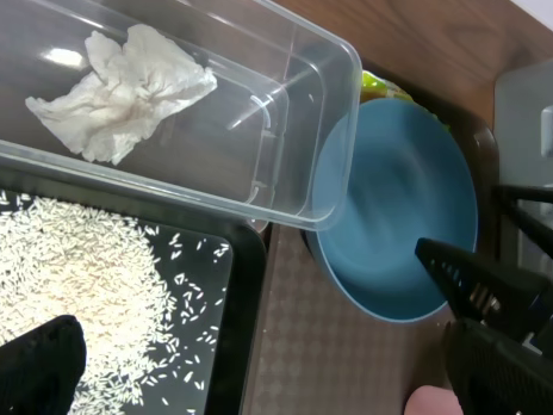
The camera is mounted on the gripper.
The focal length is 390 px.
To push the tissue closer to the rice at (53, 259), which way in the camera image should the gripper shove it, right or left?
Answer:
Left
Tapping the tissue on its right edge sends it which way, away from the centre or toward the centre of the image?
Answer:
Away from the centre
Where should a robot be, right or left of the rice, to pull it away from the side edge of the picture it's nearest?
Answer:
Right
If you slide a card upward over the picture from the bottom, which of the rice or the tissue disappears later?
Answer:
The tissue
